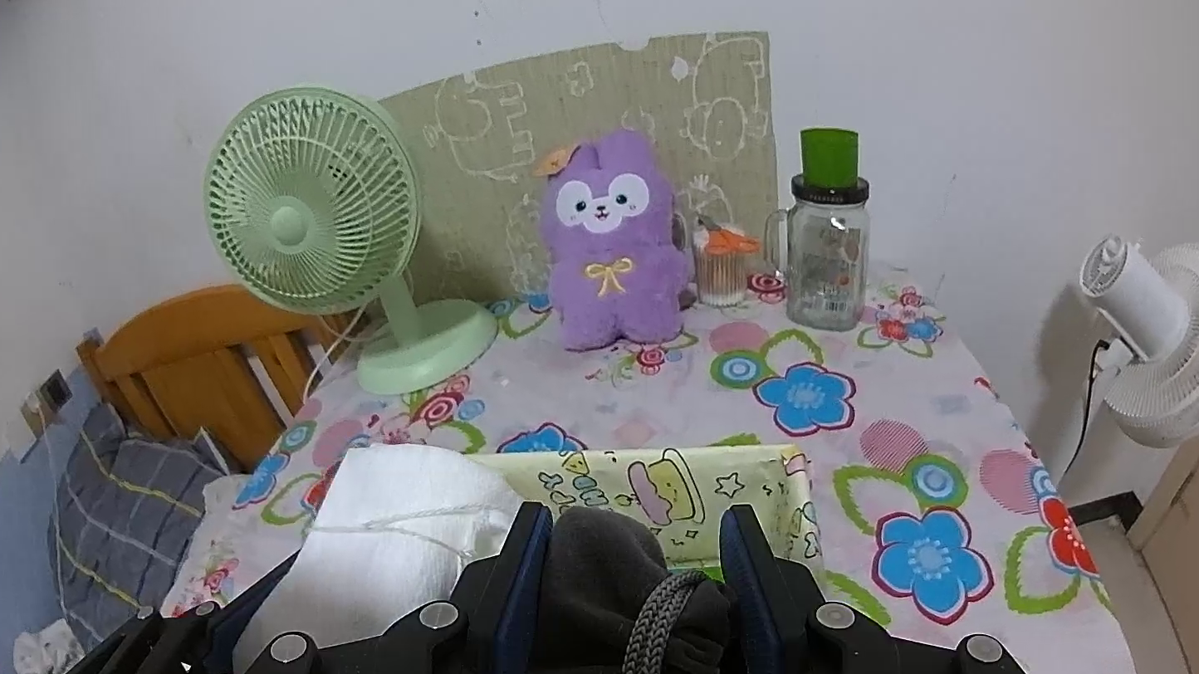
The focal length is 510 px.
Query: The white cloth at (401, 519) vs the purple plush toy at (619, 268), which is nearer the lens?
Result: the white cloth
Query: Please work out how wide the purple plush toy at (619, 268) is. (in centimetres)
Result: 12 cm
